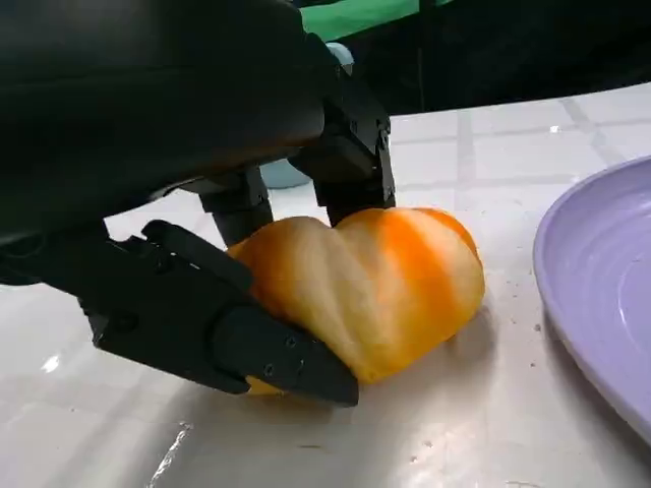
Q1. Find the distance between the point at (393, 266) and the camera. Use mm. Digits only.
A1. 126

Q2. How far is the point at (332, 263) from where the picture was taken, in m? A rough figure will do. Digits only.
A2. 0.12

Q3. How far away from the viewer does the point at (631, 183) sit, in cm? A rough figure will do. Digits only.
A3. 18

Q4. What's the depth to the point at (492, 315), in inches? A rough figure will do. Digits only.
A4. 6

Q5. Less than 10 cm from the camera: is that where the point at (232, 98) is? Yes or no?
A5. yes

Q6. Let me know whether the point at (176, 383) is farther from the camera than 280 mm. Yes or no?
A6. no

